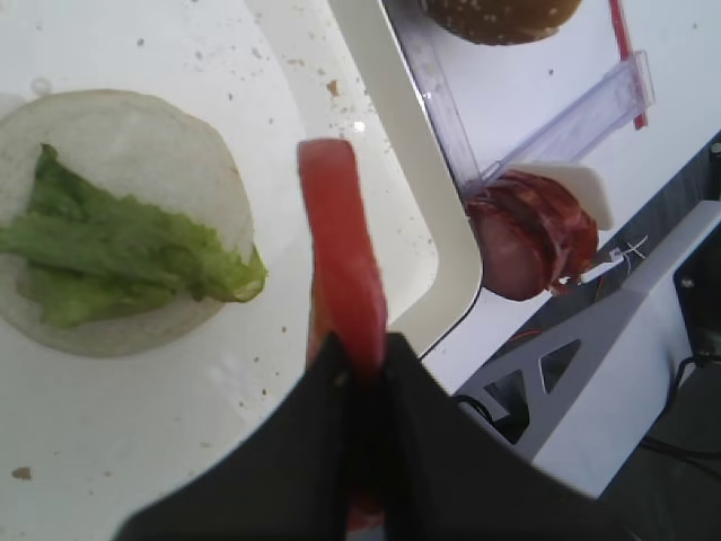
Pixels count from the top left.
the spot at pixel (181, 37) range from camera - 20.4cm
the spot at pixel (390, 111) observed depth - 25.3cm
depth of the spot at pixel (64, 431) - 21.3cm
point-to-point distance the spot at pixel (181, 37)–the spot at pixel (63, 103) - 5.0cm
